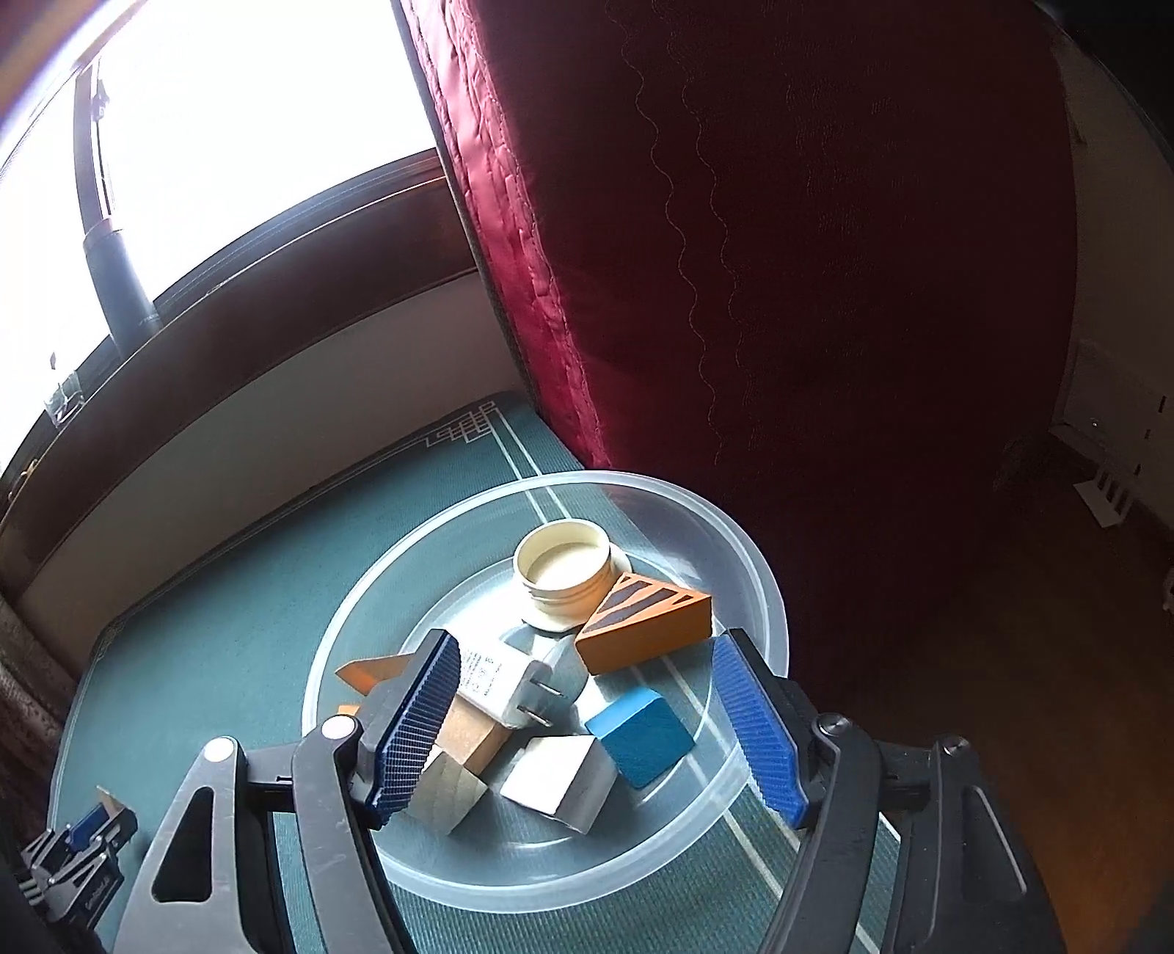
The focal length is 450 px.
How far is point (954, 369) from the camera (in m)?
0.327
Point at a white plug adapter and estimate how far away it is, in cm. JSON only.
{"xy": [500, 683], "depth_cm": 16.9}
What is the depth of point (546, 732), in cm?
17.9
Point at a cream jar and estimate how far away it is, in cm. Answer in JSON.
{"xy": [562, 569], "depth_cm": 23.2}
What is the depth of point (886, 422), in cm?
32.5
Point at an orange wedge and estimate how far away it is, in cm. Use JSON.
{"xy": [646, 624], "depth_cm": 18.0}
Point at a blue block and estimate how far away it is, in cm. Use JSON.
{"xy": [643, 734], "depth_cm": 15.6}
